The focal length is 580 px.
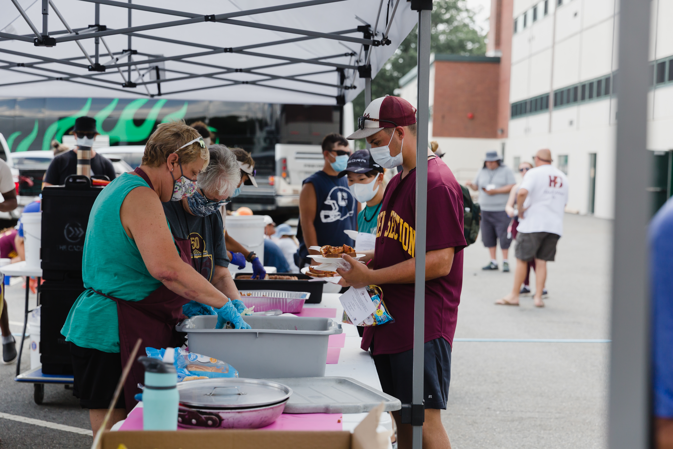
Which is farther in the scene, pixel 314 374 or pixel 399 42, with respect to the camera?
pixel 399 42

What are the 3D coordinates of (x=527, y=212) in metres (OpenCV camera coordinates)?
(2.55, -0.17, 7.71)

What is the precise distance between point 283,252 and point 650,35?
5.83 meters

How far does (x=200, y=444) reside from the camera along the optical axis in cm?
143

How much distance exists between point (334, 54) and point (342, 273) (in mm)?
3038

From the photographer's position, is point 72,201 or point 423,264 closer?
point 423,264

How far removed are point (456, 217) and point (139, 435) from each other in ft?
4.76

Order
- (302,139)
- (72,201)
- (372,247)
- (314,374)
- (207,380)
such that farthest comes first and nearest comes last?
(302,139) > (72,201) > (372,247) > (314,374) > (207,380)

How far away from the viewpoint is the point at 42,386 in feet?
14.0

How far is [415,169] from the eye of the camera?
2.55 metres

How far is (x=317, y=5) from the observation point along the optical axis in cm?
357

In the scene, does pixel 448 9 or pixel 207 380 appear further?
pixel 448 9

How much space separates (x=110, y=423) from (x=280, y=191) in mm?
9672

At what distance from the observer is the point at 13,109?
12750 mm

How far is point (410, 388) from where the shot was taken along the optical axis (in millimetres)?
2451

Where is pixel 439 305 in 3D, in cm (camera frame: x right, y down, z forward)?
(44, 34, 244)

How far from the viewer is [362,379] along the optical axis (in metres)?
2.26

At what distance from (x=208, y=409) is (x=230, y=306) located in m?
0.72

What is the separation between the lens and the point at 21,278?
30.7 ft

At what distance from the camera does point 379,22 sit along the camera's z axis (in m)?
3.77

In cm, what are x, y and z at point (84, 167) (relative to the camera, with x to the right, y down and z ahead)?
(-235, -53, 538)

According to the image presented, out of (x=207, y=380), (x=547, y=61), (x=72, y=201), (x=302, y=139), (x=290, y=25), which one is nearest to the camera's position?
(x=207, y=380)

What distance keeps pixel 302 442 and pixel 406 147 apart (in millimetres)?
1466
